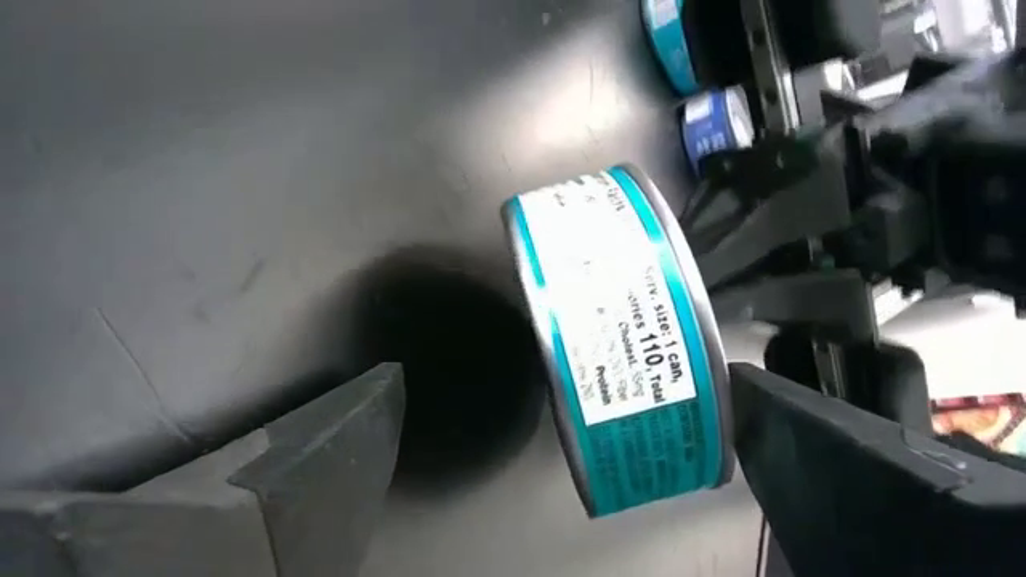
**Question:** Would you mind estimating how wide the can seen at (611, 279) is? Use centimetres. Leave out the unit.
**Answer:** 3.3

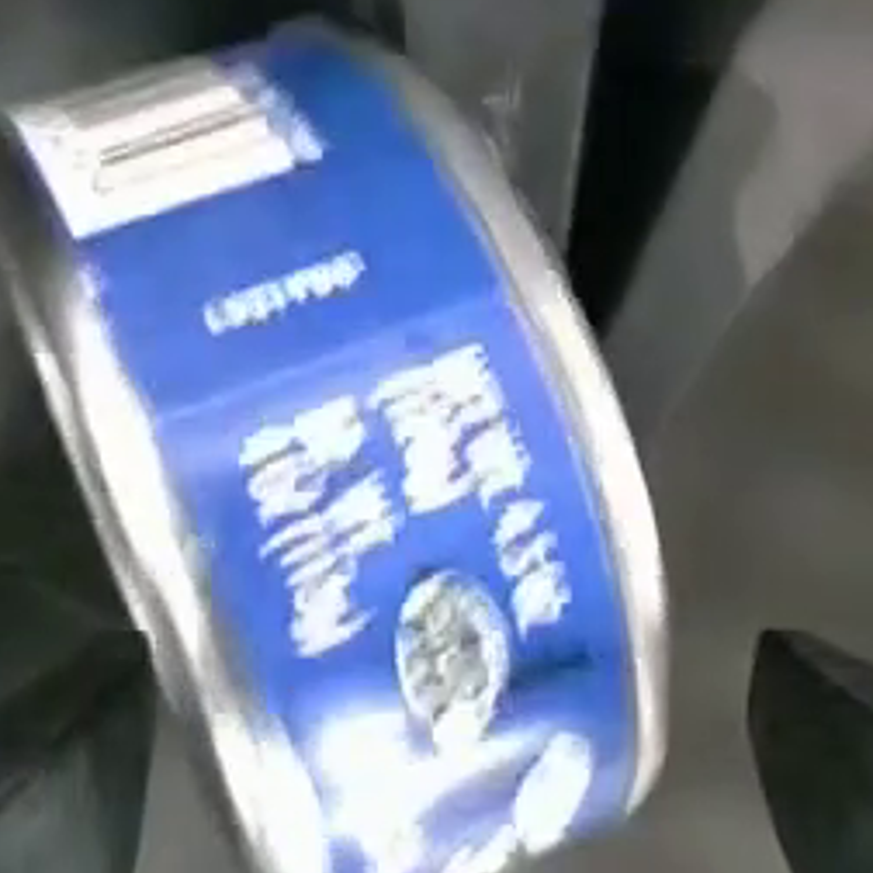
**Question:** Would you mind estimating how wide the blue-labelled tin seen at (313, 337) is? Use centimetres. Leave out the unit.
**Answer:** 3.5

